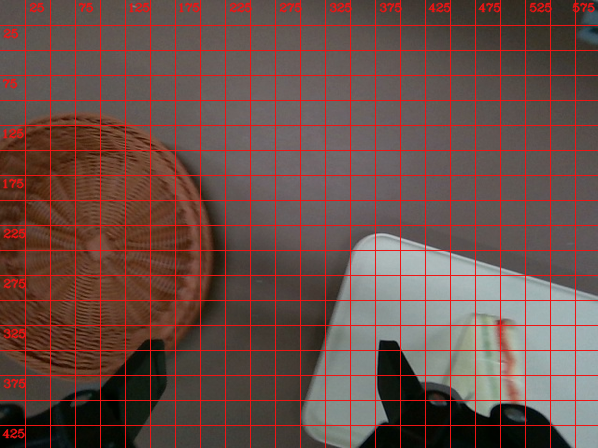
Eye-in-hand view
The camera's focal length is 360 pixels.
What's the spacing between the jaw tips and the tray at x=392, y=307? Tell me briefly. Something like 29.6 cm.
